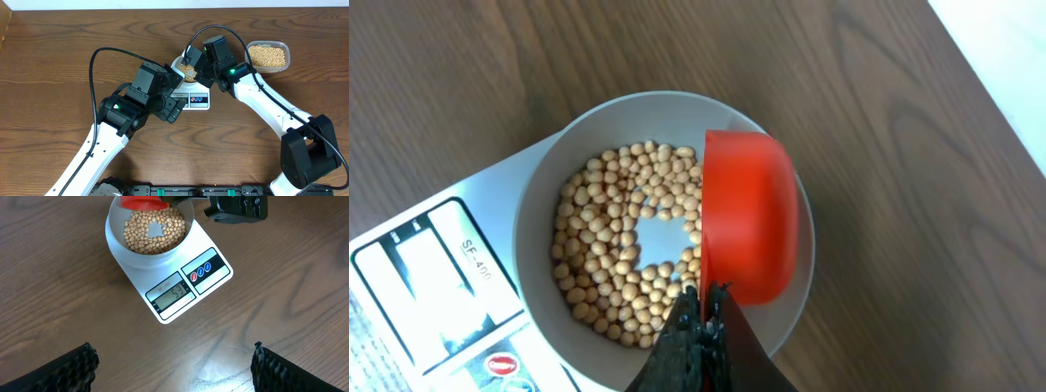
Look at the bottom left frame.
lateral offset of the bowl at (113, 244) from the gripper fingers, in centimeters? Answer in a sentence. The lateral shift required before the jaws line up with the bowl at (113, 244) is 8.9 centimeters to the left.
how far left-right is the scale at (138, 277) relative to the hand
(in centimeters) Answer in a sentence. The TCP must translate sideways to align with the scale at (138, 277), by 6.1 centimeters to the left.
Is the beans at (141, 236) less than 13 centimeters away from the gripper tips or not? Nope.
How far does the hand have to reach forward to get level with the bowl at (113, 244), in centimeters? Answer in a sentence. The approach depth from the fingertips to the bowl at (113, 244) is about 18.6 centimeters.
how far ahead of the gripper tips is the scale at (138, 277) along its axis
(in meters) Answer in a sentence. The gripper's remaining advance to be level with the scale at (138, 277) is 0.203 meters.
